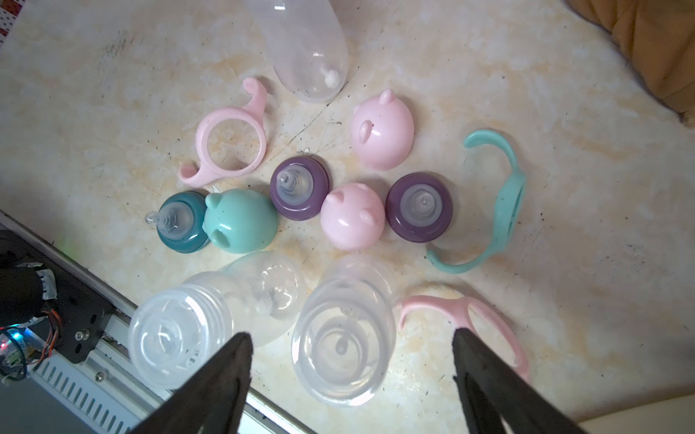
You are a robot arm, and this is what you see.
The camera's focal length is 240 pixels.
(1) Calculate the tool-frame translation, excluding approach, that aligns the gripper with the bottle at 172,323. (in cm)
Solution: Left 9.9 centimetres, then down 2.2 centimetres.
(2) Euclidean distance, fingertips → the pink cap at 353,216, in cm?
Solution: 13.5 centimetres.
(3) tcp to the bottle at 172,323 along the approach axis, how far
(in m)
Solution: 0.031 metres.
